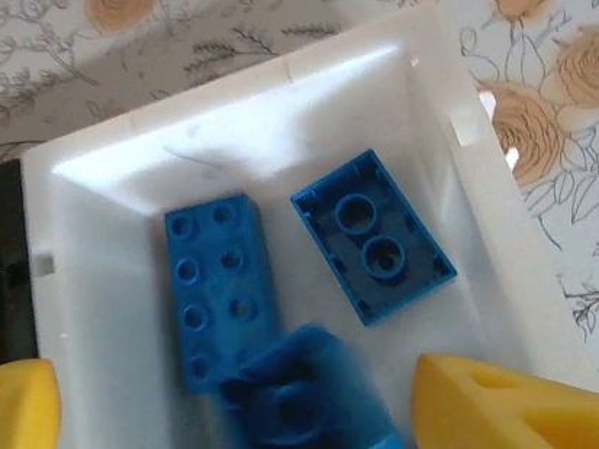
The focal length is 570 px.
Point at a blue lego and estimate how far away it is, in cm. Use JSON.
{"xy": [377, 246], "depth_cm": 17.3}
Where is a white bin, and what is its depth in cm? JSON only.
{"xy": [387, 87], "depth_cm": 15.0}
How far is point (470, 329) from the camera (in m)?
0.180
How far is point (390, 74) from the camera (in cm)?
14.5
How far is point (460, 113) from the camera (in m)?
0.128
